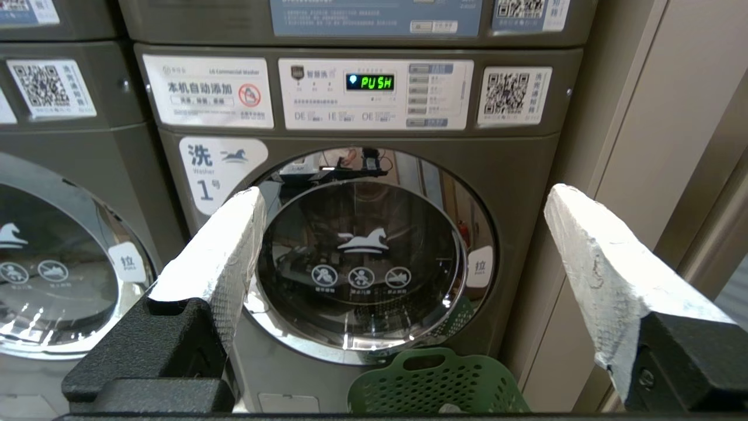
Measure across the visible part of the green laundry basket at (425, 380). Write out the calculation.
Physical size ≈ 36.9 cm
Opposite edges: (355, 380), (513, 380)
Size in pixels = 513 − 355 = 158 px
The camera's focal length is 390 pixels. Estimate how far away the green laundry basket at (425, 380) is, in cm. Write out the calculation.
Distance from the camera = focal length × physical size / size in pixels = 390 × 36.9 / 158 = 91.1 cm
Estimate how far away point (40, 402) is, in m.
1.001
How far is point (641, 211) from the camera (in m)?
0.670
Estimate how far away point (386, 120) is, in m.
0.591
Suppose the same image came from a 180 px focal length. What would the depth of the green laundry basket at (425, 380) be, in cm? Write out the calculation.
Distance from the camera = focal length × physical size / size in pixels = 180 × 36.9 / 158 = 42.0 cm
